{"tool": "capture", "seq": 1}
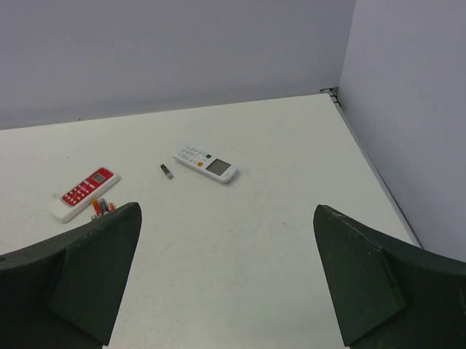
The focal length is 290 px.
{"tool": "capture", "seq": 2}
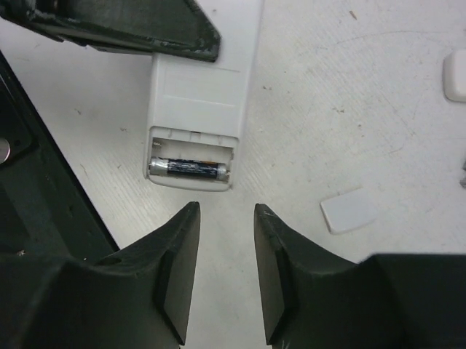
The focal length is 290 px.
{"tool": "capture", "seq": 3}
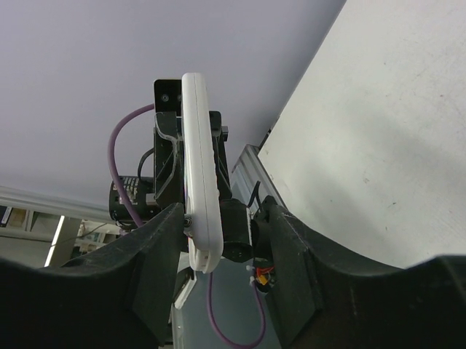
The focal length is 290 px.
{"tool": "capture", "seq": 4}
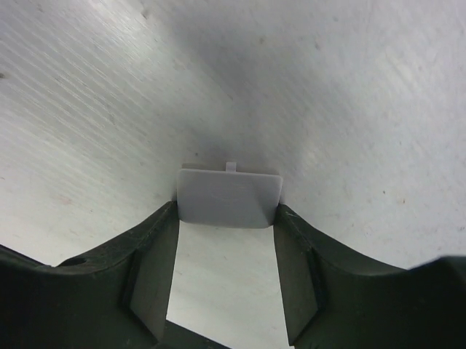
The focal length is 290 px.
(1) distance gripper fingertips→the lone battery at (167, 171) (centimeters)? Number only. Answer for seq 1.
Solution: 44.0
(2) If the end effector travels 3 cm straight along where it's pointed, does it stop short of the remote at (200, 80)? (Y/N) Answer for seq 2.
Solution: Y
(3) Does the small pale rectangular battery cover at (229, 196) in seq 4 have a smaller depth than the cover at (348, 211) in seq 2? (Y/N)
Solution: Y
